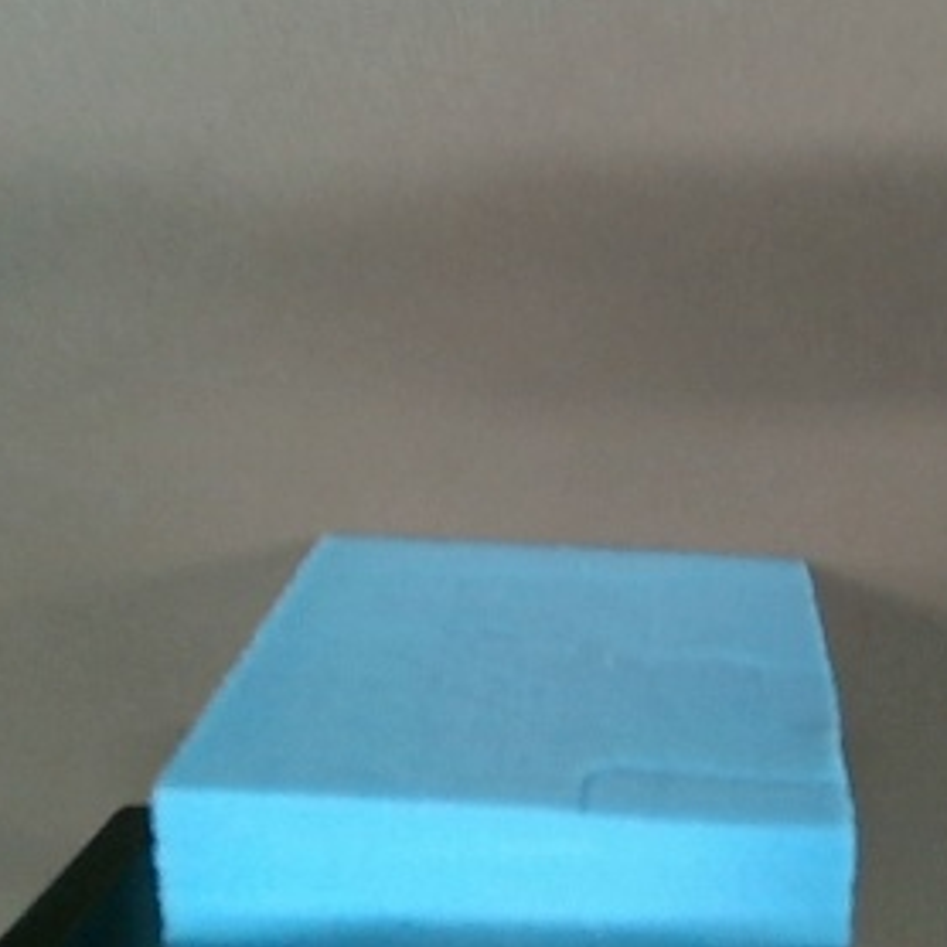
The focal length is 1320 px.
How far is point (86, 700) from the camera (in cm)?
16.8
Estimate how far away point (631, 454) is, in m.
0.160
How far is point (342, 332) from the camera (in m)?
0.156
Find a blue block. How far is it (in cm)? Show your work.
Pixel: (502, 819)
Opposite edges: (158, 858), (853, 858)
Size in the image = 853 − 158 = 695 px
Physical size ≈ 5.9 cm
Depth = focal length × physical size ÷ size in the image = 1320 × 5.9 ÷ 695 = 11.2 cm
